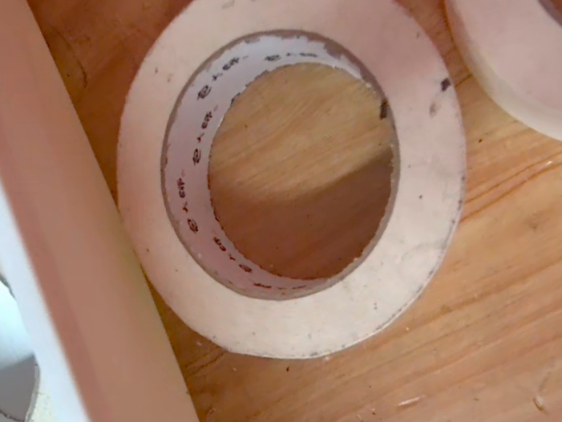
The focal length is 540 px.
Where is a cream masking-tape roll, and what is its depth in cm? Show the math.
Location: (278, 18)
Opposite edges: (118, 163), (465, 163)
Apparent size = 465 - 118 = 347 px
Actual size ~ 11.5 cm
Distance = focal length * actual size / apparent size = 540 * 11.5 / 347 = 17.9 cm
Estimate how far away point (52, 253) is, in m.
0.149
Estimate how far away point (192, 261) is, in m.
0.185
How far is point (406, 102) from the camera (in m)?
0.159
